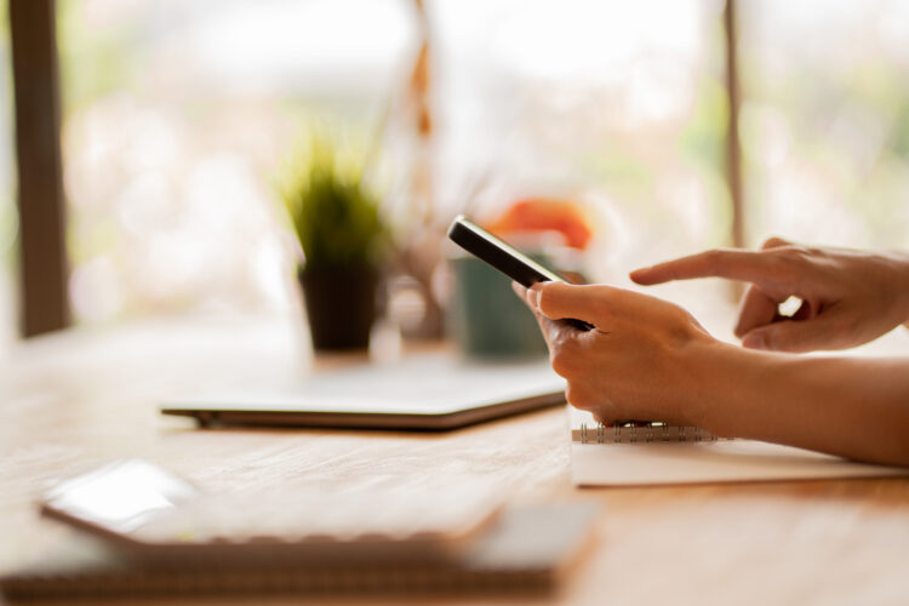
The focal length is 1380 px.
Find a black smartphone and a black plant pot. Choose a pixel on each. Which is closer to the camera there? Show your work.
Black smartphone: at (504, 257), depth ≈ 96.2 cm
Black plant pot: at (339, 306), depth ≈ 147.6 cm
Comparison: 96.2 < 147.6
Closer: black smartphone
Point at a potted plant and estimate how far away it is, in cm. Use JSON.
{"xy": [336, 244], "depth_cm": 145.3}
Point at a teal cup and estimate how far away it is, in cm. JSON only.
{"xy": [491, 314], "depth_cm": 137.7}
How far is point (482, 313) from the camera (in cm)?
137.9
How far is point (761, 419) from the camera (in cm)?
89.0
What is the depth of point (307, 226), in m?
1.45
